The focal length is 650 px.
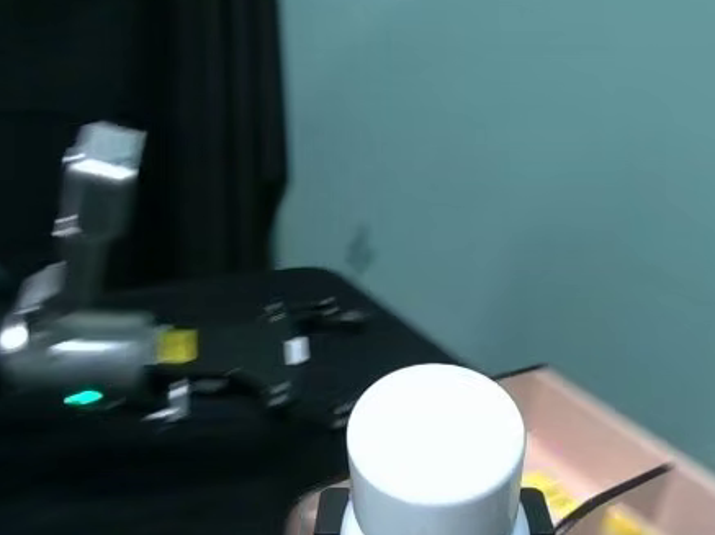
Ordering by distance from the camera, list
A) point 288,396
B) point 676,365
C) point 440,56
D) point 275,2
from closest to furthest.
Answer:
1. point 288,396
2. point 676,365
3. point 440,56
4. point 275,2

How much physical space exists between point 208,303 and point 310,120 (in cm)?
32.9

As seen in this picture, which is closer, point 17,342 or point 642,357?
point 17,342

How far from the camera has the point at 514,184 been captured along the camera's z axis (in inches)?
24.53

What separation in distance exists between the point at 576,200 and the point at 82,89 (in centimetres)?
68.2

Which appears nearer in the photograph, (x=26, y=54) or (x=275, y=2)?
(x=26, y=54)

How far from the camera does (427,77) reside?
2.353 feet

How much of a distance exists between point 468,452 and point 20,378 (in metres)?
0.343

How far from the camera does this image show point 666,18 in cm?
46.8

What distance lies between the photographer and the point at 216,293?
830 mm

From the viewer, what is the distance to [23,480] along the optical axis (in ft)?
1.604

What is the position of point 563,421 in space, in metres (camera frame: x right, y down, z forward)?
(0.136, 0.101, 0.410)

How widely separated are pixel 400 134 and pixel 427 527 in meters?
0.697

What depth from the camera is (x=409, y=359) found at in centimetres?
71.7

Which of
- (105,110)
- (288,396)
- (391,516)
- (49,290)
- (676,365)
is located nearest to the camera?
(391,516)

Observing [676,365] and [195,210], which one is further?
[195,210]

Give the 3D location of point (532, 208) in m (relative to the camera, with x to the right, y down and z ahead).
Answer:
(0.166, -0.056, 0.605)

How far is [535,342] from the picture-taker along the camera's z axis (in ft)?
2.043

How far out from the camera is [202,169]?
3.342ft

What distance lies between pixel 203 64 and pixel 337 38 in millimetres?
223

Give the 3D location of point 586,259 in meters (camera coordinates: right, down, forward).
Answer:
(0.202, -0.007, 0.557)

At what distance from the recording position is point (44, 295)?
36.0 centimetres

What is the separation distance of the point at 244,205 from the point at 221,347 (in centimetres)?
64.4
